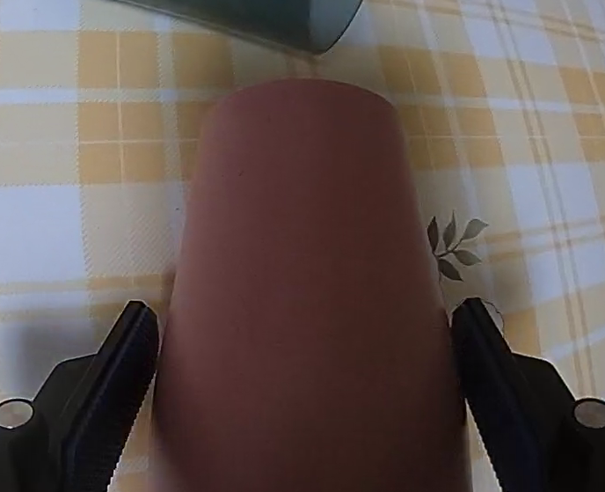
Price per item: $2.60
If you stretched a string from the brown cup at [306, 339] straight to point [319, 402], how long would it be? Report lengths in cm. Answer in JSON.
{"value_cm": 1}
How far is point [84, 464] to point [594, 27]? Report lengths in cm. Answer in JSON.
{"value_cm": 31}
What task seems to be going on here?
The gripper seems to be picking up or handling a reddish-brown cup.
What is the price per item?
$2.60
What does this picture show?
A reddish-brown cup lies between two black gripper fingers over a yellow and white checked cloth, with part of a green cup-like object at the top.
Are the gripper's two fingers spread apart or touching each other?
They are spread apart, with an object between them.
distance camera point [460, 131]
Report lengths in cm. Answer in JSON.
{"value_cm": 20}
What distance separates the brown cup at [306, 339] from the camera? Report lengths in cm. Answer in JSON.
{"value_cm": 9}
